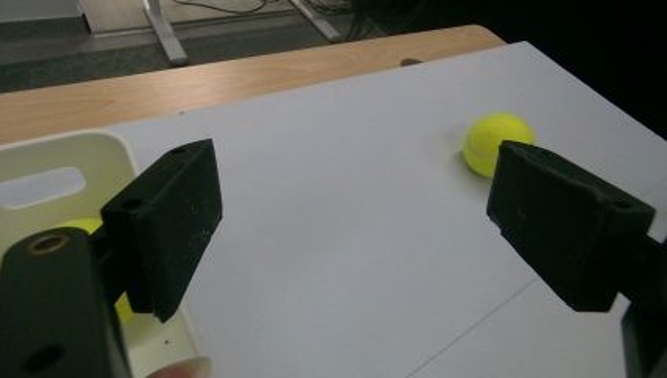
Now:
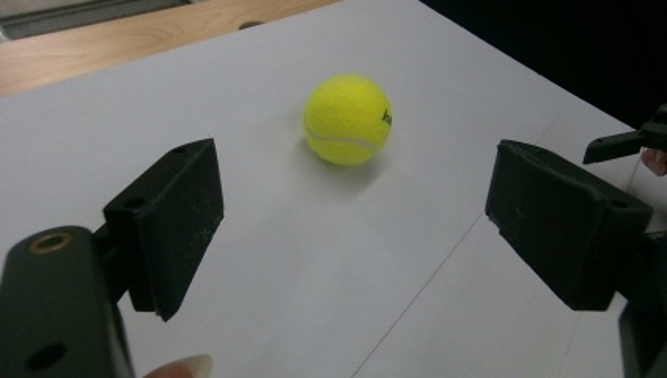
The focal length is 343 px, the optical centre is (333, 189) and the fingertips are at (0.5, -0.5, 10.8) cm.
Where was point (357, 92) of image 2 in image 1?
[515, 126]
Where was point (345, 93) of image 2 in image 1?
[506, 126]
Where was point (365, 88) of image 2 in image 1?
[521, 125]
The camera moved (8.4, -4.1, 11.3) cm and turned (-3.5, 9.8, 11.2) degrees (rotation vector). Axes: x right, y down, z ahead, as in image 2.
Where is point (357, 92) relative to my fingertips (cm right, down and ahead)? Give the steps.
In image 1: (515, 126)
Lens distortion: small
Corrected for the turn = (515, 126) rotated by (3.5, -9.8, -11.2) degrees = (432, 82)
Disparity in x = 432 − 357 = 75 px
Pixels from centre = 432 − 333 = 99 px
Depth = (focal length × move right − pixels from centre × move ahead) ÷ disparity = (343 × 8.4 − 99 × 11.3) ÷ 75 = (2881.2 − 1118.7) ÷ 75 = 1762.5 ÷ 75 = 23.5 cm
Right of the camera = (x − centre x) × depth ÷ focal length = (357 − 333) × 23.5 ÷ 343 = 1.6 cm
Down from the camera = (y − centre y) × depth ÷ focal length = (92 − 189) × 23.5 ÷ 343 = -6.6 cm
Offset = (right, down, depth) − fingertips = (1.6, -6.6, 23.5) − (0.5, -0.5, 10.8) = (1.1, -6.1, 12.7) cm
Would the fingertips close on that exact spot? no
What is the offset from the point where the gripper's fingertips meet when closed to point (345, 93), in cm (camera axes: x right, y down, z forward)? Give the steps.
In image 1: (506, 126)
Lens distortion: small
Corrected for the turn = (506, 126) rotated by (3.5, -9.8, -11.2) degrees = (424, 83)
Disparity in x = 424 − 345 = 79 px
Pixels from centre = 424 − 333 = 91 px
Depth = (focal length × move right − pixels from centre × move ahead) ÷ disparity = (343 × 8.4 − 91 × 11.3) ÷ 79 = (2881.2 − 1028.3) ÷ 79 = 1852.9 ÷ 79 = 23.5 cm
Right of the camera = (x − centre x) × depth ÷ focal length = (345 − 333) × 23.5 ÷ 343 = 0.8 cm
Down from the camera = (y − centre y) × depth ÷ focal length = (93 − 189) × 23.5 ÷ 343 = -6.6 cm
Offset = (right, down, depth) − fingertips = (0.8, -6.6, 23.5) − (0.5, -0.5, 10.8) = (0.3, -6.1, 12.7) cm
Would the fingertips close on that exact spot? no
